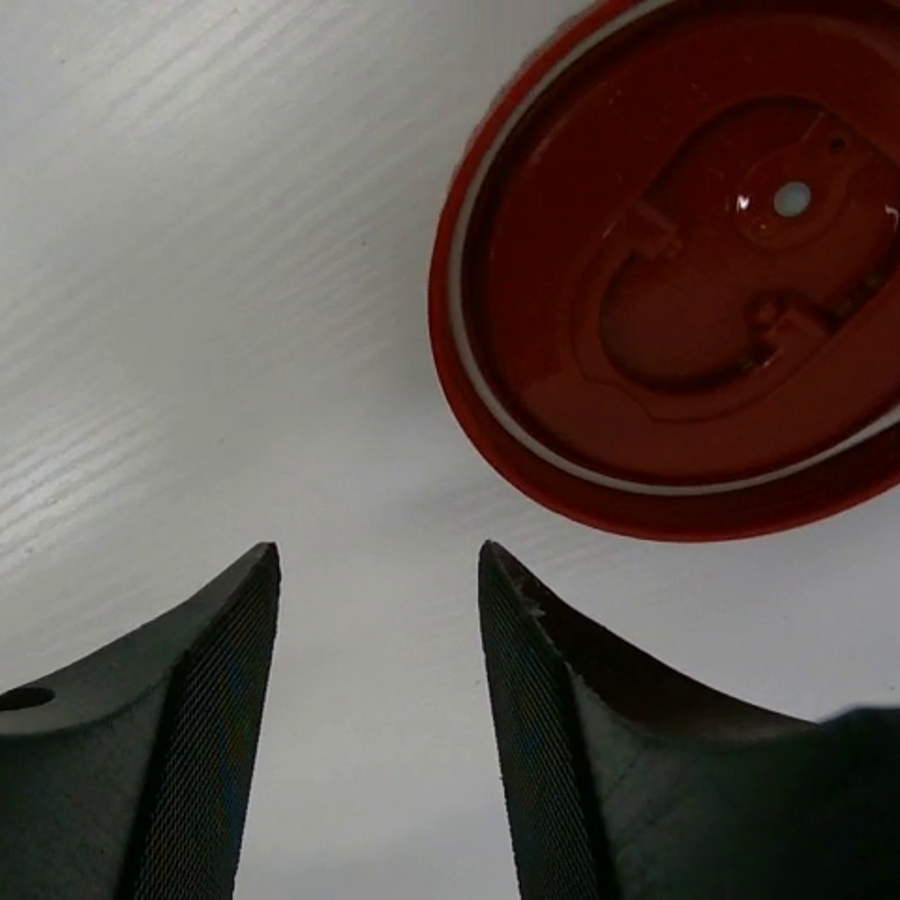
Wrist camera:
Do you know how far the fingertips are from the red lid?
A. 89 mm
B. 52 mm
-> A. 89 mm
